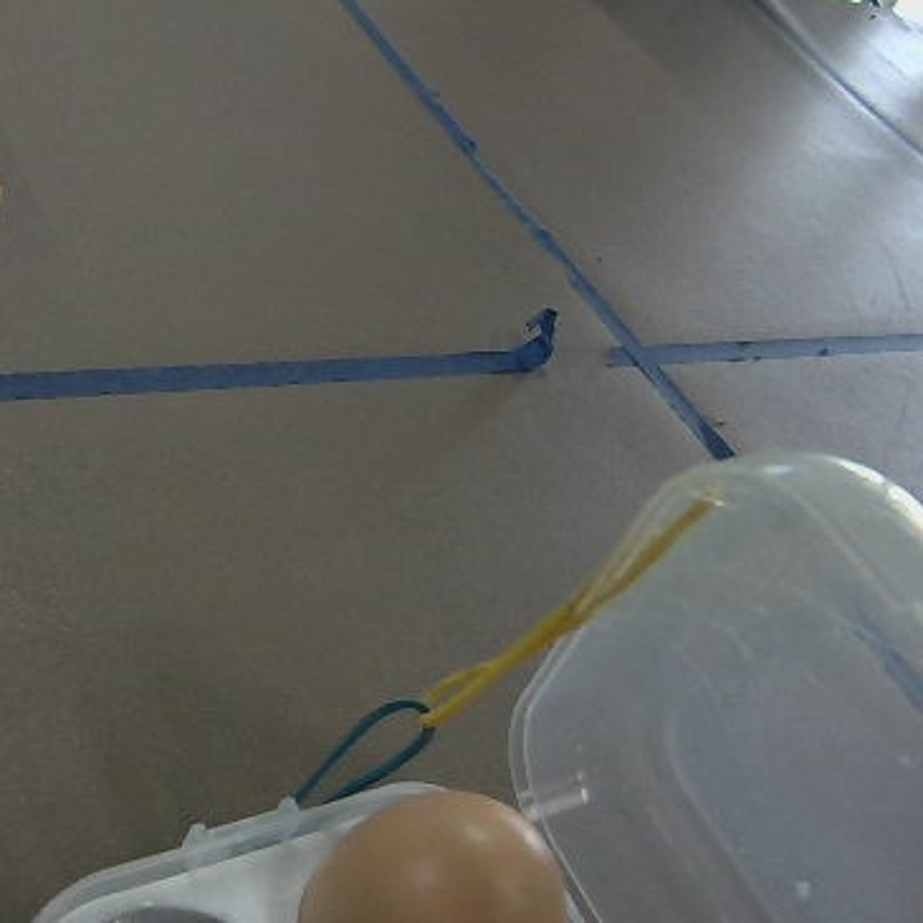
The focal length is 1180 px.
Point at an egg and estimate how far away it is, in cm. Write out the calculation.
Position in the image: (446, 866)
Edge pixels: (301, 904), (560, 873)
Size in the image = sqrt((560 - 301)^2 + (904 - 873)^2) = 261 px
True size: about 4.4 cm
Depth = focal length * true size / size in the image = 1180 * 4.4 / 261 = 19.9 cm
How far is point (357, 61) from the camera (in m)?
0.54
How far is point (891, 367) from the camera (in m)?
0.52
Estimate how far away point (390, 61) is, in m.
0.55
